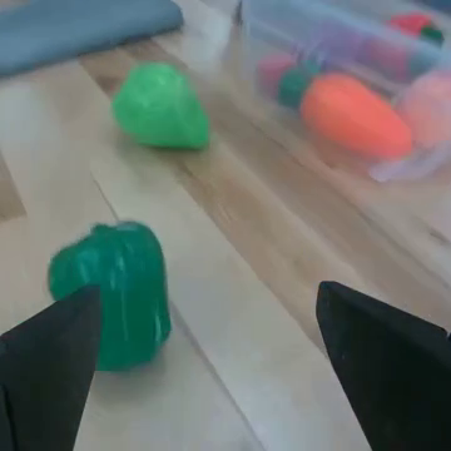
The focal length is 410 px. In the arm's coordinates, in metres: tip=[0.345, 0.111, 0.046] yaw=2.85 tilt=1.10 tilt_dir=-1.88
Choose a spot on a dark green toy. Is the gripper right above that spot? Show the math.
Dark green toy: pixel (113, 261)
Where the gripper would land: (193, 390)
Error right in the picture ≈ -0.030 m
Error up in the picture ≈ 0.028 m
Picture right, in the arm's axes = (cos(yaw), sin(yaw)) = (cos(2.85), sin(2.85)) = (-0.958, 0.287)
Picture up, in the arm's axes = (-sin(yaw), cos(yaw)) = (-0.287, -0.958)
Move = error right × picture right + error up × picture up = -0.030 × (-0.958, 0.287) + 0.028 × (-0.287, -0.958) = (0.021, -0.035) m
Goal = tip + move = (0.345, 0.111) + (0.021, -0.035) = (0.366, 0.076) m
Distance to move = √(0.021² + (-0.035)²) = 0.041 m
Lined up (within 0.02 m)? 0.041 ≥ 0.02, so no
